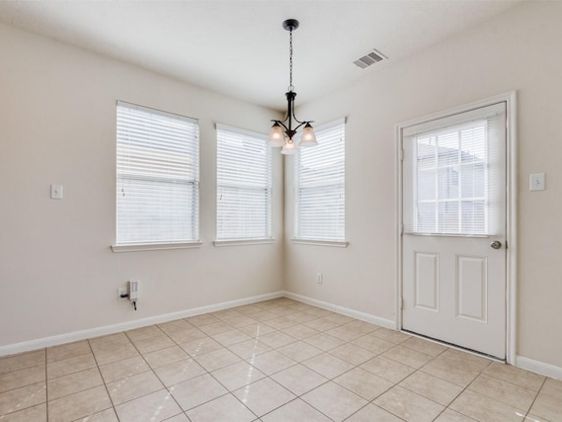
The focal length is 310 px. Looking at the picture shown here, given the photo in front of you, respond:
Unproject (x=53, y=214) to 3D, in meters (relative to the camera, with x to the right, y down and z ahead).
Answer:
(-2.09, 0.04, 2.74)

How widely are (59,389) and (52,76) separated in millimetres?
2635

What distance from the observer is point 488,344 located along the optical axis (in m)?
2.65

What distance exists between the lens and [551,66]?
2380 millimetres

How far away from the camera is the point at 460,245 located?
284cm

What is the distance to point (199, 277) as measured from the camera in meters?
3.73

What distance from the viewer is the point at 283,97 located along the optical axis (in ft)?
13.6

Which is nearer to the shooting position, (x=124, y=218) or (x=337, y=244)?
(x=124, y=218)

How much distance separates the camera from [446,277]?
115 inches

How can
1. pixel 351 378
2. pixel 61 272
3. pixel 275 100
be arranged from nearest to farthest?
1. pixel 351 378
2. pixel 61 272
3. pixel 275 100

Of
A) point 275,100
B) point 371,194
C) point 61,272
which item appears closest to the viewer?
point 61,272

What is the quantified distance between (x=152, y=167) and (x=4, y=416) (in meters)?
2.37

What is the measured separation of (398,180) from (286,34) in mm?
1793

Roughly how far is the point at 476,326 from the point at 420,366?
0.66m

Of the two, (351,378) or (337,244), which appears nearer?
(351,378)

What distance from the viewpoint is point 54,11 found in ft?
7.88

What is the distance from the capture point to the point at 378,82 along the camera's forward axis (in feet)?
11.4

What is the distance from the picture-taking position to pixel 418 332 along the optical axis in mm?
3131

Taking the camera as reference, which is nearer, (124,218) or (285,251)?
(124,218)

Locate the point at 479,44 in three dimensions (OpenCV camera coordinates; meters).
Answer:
(1.69, -1.42, 2.73)

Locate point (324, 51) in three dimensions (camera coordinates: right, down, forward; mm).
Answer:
(422, -1568, 3071)

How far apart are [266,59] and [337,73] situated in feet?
2.79

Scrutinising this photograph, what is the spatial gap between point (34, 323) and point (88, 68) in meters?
2.44
